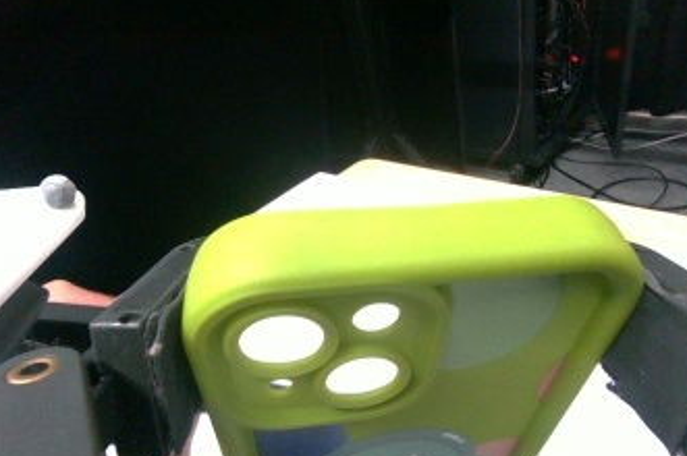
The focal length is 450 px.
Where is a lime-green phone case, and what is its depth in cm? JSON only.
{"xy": [401, 328], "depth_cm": 7.4}
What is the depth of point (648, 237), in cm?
43.7
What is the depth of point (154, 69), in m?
1.048
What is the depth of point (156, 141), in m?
1.087
